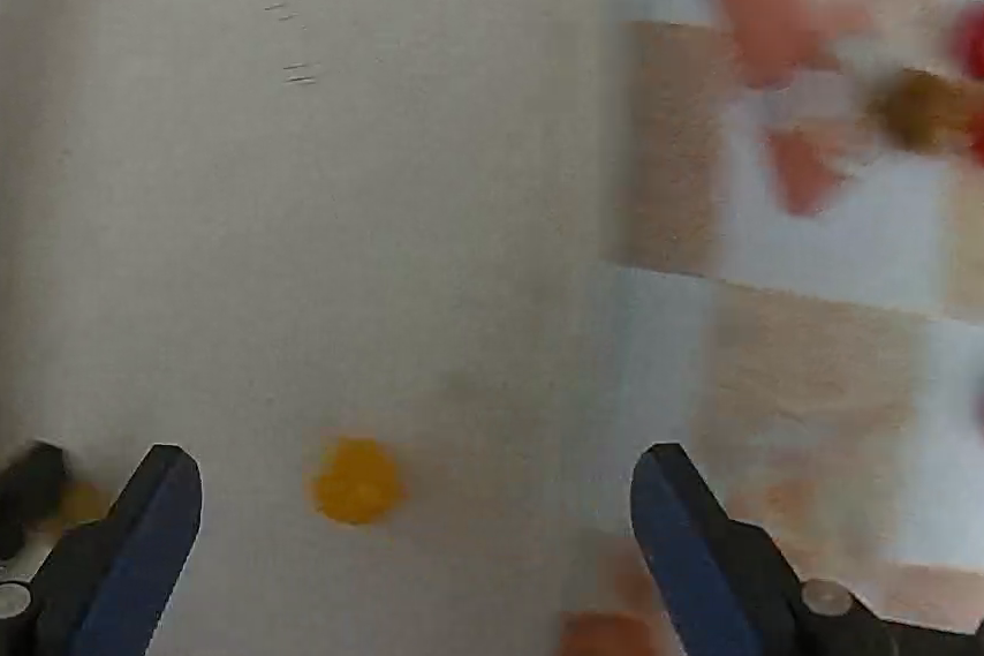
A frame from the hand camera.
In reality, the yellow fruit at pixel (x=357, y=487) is 2.1 cm wide.
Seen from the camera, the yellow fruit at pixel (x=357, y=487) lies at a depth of 16.7 cm.
